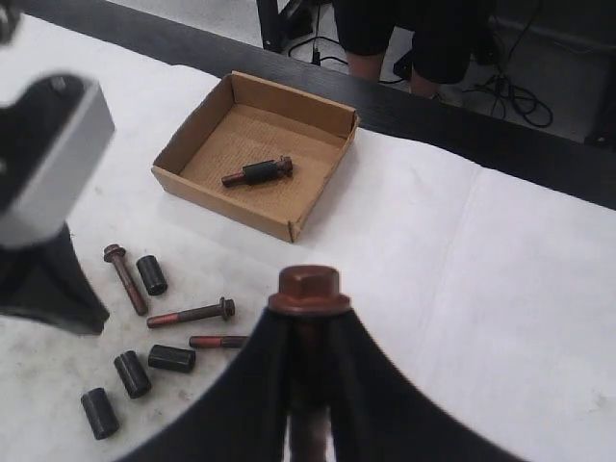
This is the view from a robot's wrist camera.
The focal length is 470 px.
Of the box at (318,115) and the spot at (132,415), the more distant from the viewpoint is the box at (318,115).
